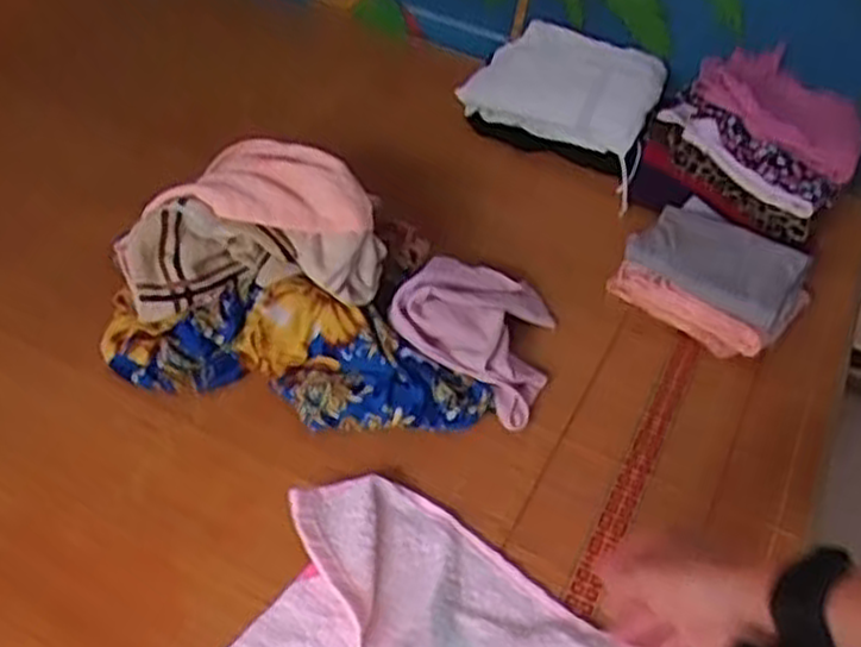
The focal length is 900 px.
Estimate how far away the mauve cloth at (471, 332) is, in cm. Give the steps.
Edge pixels: (412, 275), (543, 388)
True span ≈ 18.4 cm
Span in pixels = √((543 − 412)² + (388 − 275)²) = 173 px
Depth = focal length × true span ÷ span in pixels = 900 × 18.4 ÷ 173 = 95.7 cm
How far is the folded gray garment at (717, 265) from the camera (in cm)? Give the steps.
Edge pixels: (628, 238), (787, 318)
True span ≈ 20.9 cm
Span in pixels = √((787 − 628)² + (318 − 238)²) = 178 px
Depth = focal length × true span ÷ span in pixels = 900 × 20.9 ÷ 178 = 105.7 cm
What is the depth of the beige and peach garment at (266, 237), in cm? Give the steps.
Edge pixels: (114, 259), (381, 241)
True span ≈ 27.5 cm
Span in pixels = √((381 − 114)² + (259 − 241)²) = 268 px
Depth = focal length × true span ÷ span in pixels = 900 × 27.5 ÷ 268 = 92.4 cm
